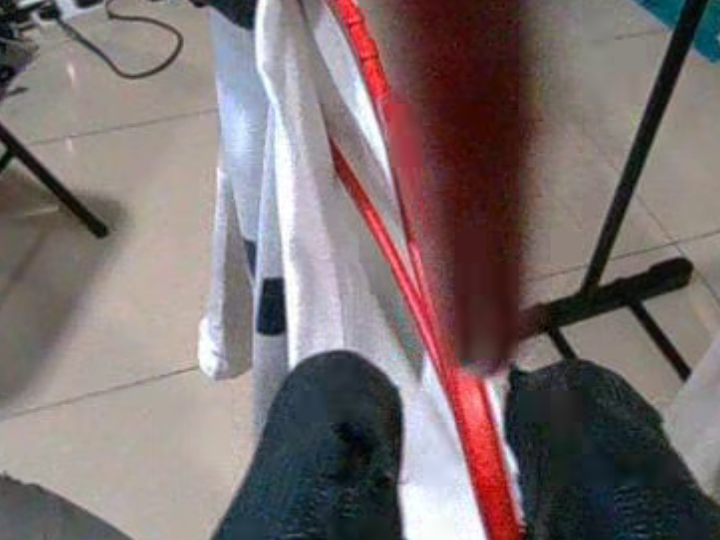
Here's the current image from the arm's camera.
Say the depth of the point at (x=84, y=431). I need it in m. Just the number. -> 0.999
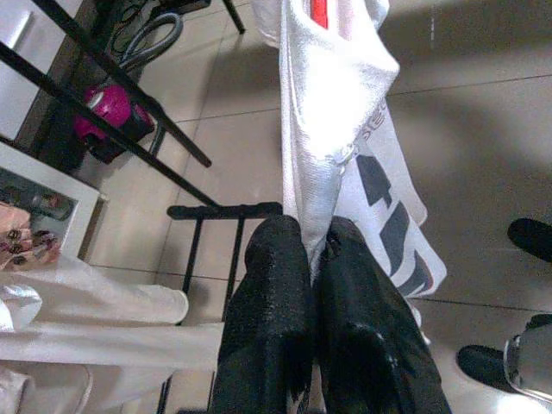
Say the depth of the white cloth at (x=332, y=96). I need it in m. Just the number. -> 0.074
